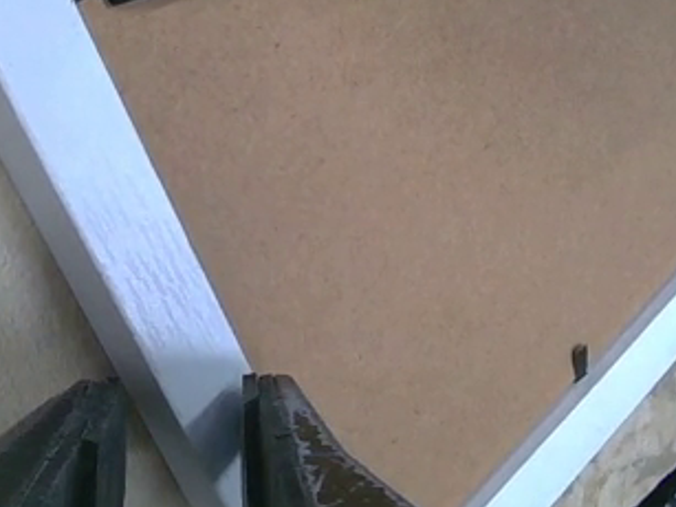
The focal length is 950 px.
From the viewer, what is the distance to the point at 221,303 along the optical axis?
0.517 ft

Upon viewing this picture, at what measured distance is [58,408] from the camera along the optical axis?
0.406 ft

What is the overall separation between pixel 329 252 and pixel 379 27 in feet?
0.14

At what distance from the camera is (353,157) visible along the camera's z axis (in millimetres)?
174

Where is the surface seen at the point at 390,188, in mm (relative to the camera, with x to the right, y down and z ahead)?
(9, -12, 182)

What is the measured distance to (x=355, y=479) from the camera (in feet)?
0.34

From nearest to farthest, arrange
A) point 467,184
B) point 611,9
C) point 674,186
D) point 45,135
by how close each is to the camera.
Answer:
point 45,135
point 467,184
point 611,9
point 674,186

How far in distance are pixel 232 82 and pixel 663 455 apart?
0.17 metres

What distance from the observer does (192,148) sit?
150 mm

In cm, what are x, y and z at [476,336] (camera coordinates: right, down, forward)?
(2.8, 1.7, 20.4)

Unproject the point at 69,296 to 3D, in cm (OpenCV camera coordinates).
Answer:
(-4.2, 0.7, 14.4)

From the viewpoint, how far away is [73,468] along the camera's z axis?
0.10 metres

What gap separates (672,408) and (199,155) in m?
0.17

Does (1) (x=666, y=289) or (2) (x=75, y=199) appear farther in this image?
(1) (x=666, y=289)

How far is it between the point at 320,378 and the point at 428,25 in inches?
2.76

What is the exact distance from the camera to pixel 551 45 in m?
0.21

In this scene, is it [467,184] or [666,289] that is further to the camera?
[666,289]

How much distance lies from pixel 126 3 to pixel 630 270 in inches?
5.92

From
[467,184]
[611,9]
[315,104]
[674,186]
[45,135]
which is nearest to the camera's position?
[45,135]

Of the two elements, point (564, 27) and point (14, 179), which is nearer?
point (14, 179)

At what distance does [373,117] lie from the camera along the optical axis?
17.7 centimetres

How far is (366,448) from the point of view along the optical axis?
0.18 m

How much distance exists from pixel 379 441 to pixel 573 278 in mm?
67
